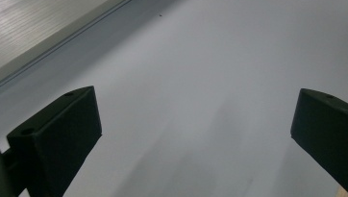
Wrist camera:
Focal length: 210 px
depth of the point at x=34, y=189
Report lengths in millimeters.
66 millimeters

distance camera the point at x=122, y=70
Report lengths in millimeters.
180 millimeters

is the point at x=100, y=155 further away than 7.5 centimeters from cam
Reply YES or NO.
YES

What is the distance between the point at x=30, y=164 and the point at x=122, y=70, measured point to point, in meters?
0.125 meters

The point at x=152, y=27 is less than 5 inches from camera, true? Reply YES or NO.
NO

